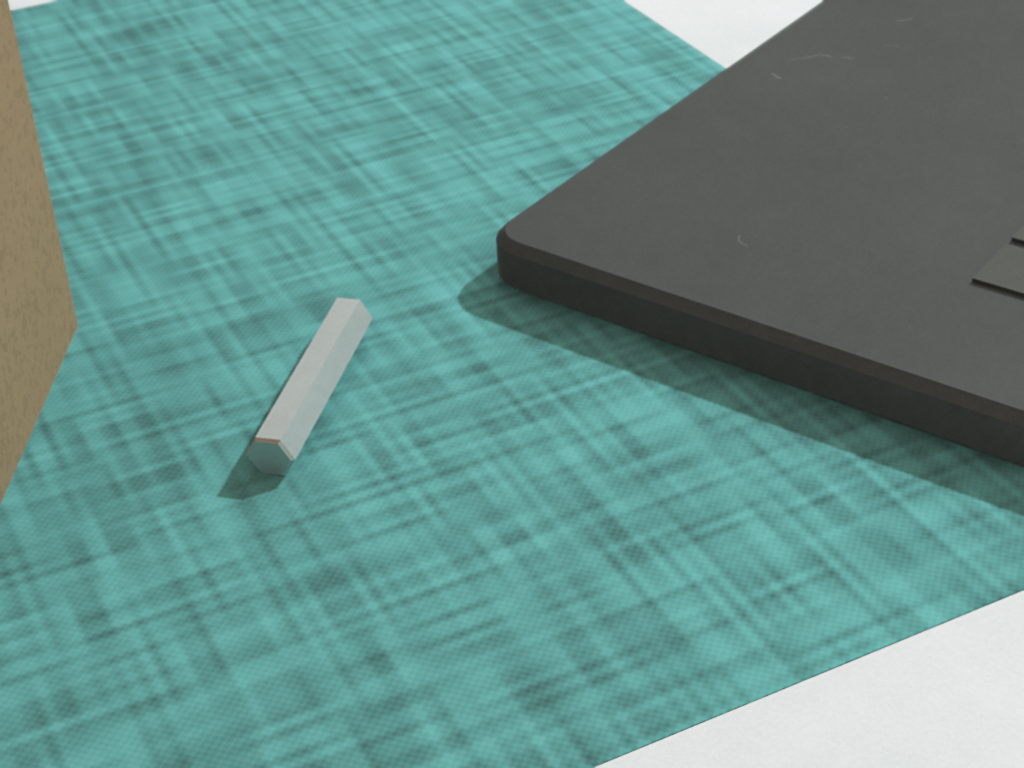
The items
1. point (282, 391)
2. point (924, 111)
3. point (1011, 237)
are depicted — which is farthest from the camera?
point (924, 111)

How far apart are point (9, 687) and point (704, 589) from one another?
0.374ft

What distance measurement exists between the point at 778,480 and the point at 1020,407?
4.4 centimetres

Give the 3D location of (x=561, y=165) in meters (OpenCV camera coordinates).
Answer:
(0.012, -0.052, 0.422)

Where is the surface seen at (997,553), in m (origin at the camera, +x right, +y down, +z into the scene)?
(0.082, 0.029, 0.299)

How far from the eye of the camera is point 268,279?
384mm

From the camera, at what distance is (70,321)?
1.201 feet

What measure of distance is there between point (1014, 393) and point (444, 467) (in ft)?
0.341

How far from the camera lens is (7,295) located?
327 millimetres

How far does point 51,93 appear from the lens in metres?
0.467

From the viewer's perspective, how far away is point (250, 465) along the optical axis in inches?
12.93

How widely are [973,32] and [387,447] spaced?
0.207 meters

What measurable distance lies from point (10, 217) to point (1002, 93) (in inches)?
9.06

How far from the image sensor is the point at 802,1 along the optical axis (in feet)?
1.634

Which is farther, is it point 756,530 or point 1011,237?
point 1011,237

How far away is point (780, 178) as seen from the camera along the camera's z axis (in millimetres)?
387

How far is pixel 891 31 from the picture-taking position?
0.449m

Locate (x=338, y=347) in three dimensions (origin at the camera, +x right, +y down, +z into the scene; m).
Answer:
(-0.034, -0.007, 0.347)

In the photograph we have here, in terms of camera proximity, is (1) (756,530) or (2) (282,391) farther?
(2) (282,391)

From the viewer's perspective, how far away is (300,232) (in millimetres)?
400

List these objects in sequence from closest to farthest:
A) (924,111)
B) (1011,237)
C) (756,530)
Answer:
(756,530) → (1011,237) → (924,111)

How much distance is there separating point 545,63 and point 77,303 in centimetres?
15.3

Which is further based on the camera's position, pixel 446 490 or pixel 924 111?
pixel 924 111
